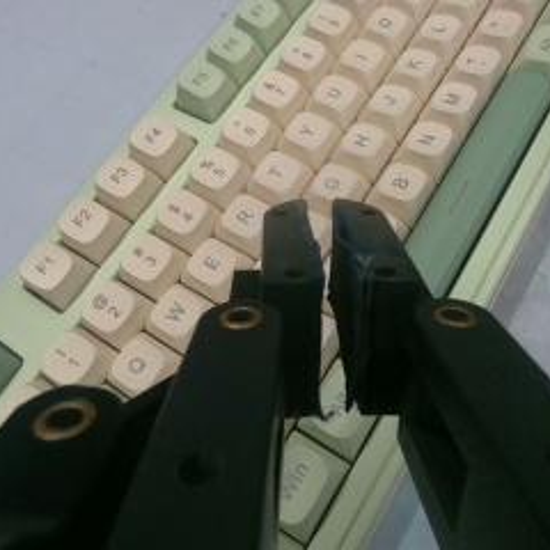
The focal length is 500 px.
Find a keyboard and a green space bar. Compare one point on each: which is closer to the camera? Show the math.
Keyboard: at (402, 106), depth ~ 16.9 cm
Green space bar: at (450, 225), depth ~ 14.9 cm
Compare the depths: 14.9 < 16.9
Answer: green space bar
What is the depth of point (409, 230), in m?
0.16
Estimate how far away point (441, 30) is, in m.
0.18
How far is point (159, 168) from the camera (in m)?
0.17
